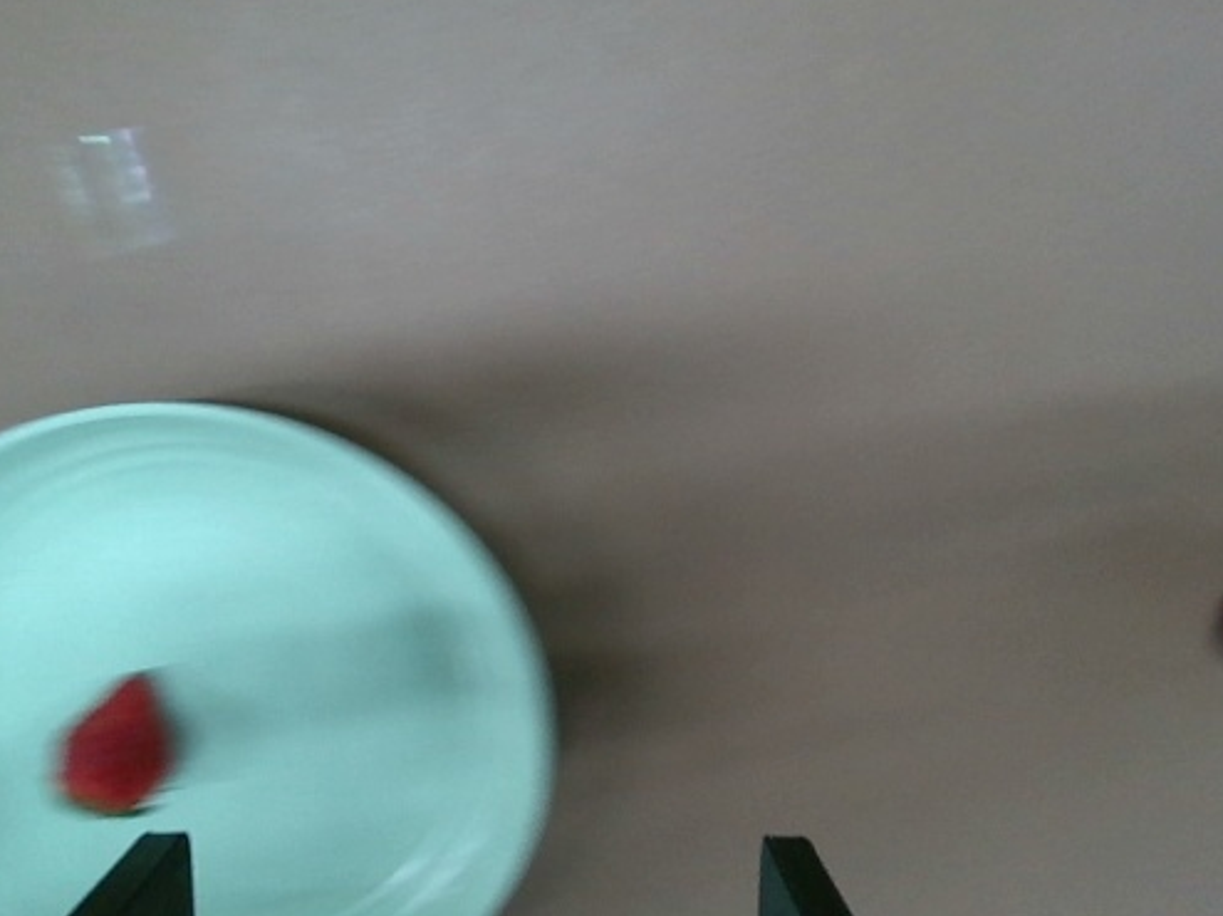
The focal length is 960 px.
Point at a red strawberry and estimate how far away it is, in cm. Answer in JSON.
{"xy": [117, 756], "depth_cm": 26.1}
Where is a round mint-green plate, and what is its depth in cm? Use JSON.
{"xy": [337, 644], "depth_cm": 28.1}
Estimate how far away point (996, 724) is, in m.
0.310
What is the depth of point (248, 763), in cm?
28.8
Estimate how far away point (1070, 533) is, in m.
0.296
